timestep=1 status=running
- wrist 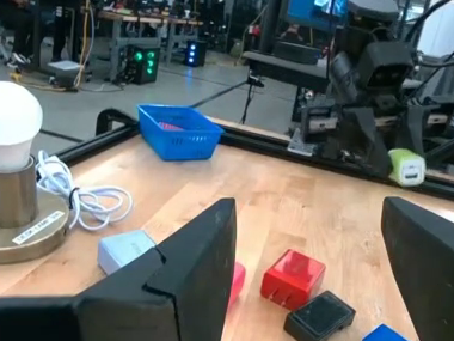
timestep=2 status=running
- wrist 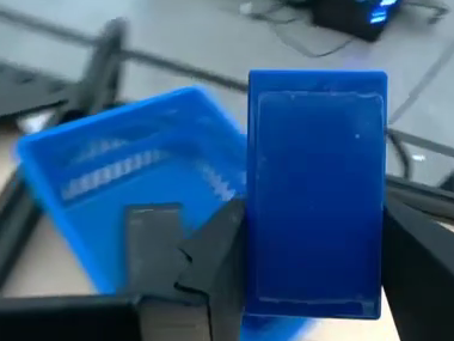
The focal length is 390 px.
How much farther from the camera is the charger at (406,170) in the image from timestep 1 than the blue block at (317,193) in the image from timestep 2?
28.5 cm

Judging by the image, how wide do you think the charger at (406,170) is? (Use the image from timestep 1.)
3.3 cm

